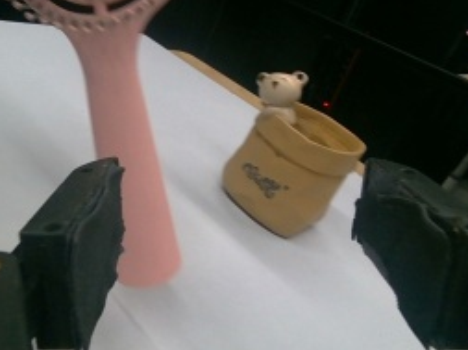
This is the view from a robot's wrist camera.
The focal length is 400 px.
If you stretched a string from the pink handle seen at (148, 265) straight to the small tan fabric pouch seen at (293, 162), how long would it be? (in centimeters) 12.7 centimeters.
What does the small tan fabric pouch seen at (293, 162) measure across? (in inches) 2.9 inches.
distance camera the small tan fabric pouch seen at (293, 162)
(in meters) 0.268 meters.
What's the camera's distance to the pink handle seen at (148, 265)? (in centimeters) 18.6 centimeters.
